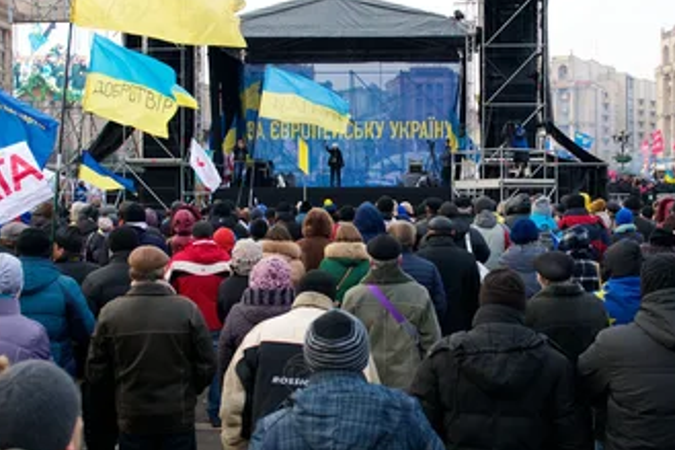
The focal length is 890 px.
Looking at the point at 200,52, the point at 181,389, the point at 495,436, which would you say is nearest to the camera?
the point at 495,436

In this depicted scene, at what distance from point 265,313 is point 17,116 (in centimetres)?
421

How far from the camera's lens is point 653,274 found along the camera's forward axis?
3429 mm

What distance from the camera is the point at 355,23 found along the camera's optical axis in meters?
19.1

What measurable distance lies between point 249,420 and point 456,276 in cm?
246

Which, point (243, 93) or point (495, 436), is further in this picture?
point (243, 93)

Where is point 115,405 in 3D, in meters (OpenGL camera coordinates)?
(-1.18, -0.96, -4.84)

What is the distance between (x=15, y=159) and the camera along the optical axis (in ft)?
20.6

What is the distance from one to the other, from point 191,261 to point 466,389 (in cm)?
347

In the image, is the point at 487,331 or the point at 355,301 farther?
the point at 355,301

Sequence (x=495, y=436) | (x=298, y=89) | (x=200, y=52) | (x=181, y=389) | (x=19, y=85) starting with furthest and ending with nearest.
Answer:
(x=19, y=85) > (x=200, y=52) > (x=298, y=89) > (x=181, y=389) > (x=495, y=436)

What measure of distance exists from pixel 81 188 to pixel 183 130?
3.85 metres

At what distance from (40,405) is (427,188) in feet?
53.2

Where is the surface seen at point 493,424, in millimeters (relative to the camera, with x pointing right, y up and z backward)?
(585, -745, -3340)

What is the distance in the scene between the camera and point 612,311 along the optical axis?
5201 millimetres

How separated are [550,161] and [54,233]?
44.9 feet

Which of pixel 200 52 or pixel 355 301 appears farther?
pixel 200 52

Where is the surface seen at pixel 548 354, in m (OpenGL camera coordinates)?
(0.80, -0.49, -3.37)

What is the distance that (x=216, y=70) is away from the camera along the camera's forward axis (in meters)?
20.7

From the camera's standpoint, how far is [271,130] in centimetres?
2158

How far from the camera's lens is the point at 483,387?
3307 mm

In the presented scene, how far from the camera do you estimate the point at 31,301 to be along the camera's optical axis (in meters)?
5.03

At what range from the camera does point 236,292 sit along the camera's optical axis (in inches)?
237
